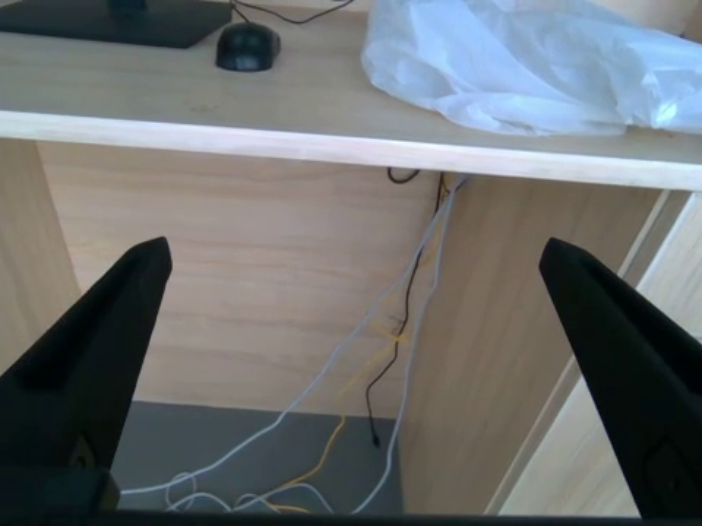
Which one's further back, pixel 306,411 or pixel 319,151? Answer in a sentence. Looking at pixel 306,411 and pixel 319,151, the one further back is pixel 306,411.
